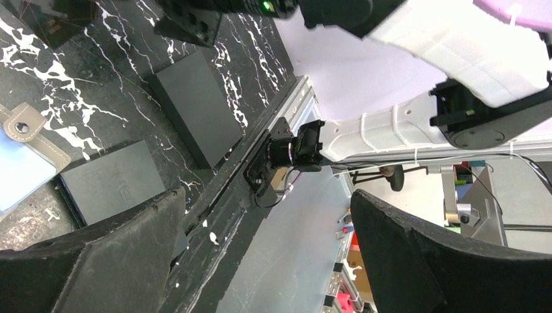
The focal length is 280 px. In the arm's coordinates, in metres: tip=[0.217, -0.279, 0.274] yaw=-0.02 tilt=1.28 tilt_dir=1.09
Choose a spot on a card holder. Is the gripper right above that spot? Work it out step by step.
Card holder: at (33, 160)
Where the gripper would land: (71, 196)
Offset right in the image: about -0.037 m
Offset up in the image: about 0.032 m
Image right, in the arm's axes = (cos(yaw), sin(yaw)) = (cos(-0.02), sin(-0.02)) = (1.000, -0.020)
Image up, in the arm's axes = (-sin(yaw), cos(yaw)) = (0.020, 1.000)
Move = offset right * image right + offset up * image up = -0.037 * (1.000, -0.020) + 0.032 * (0.020, 1.000) = (-0.036, 0.033) m
New position = tip + move = (0.217, -0.279) + (-0.036, 0.033) = (0.181, -0.246) m
Length of the move = sqrt((-0.036)^2 + 0.033^2) = 0.049 m
Lined up (within 0.02 m)? 0.049 >= 0.02, so no
